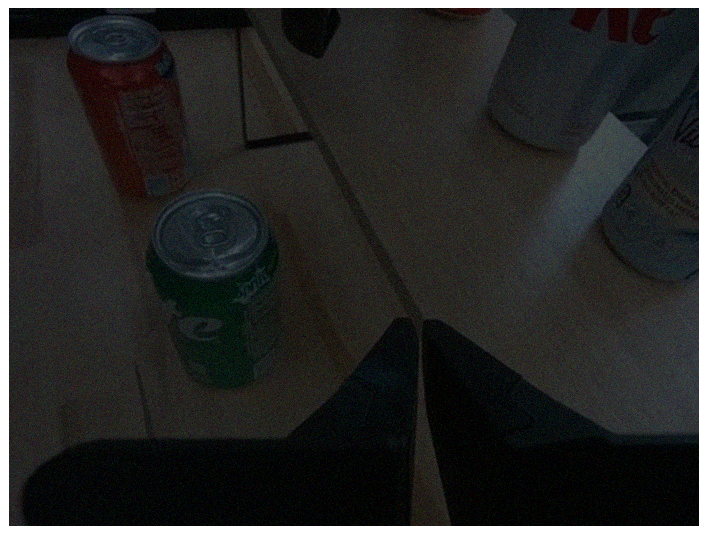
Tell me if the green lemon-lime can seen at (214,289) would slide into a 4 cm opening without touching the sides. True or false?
False
